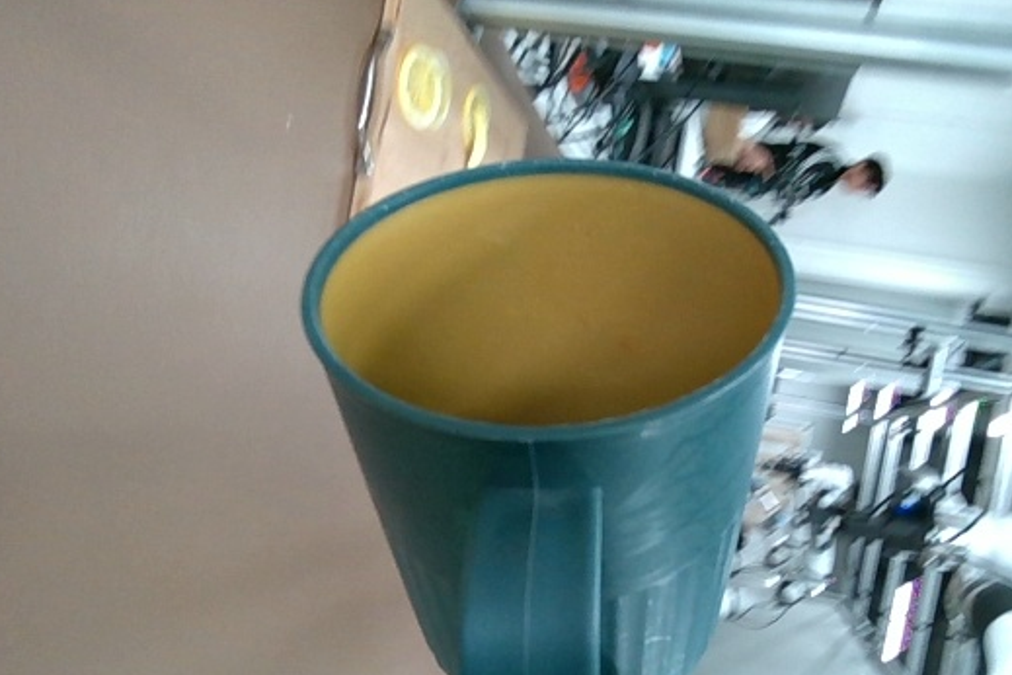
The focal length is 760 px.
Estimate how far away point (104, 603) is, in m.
0.427
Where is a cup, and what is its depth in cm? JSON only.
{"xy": [558, 432], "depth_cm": 9.9}
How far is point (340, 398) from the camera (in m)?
0.112
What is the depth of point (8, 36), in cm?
31.9
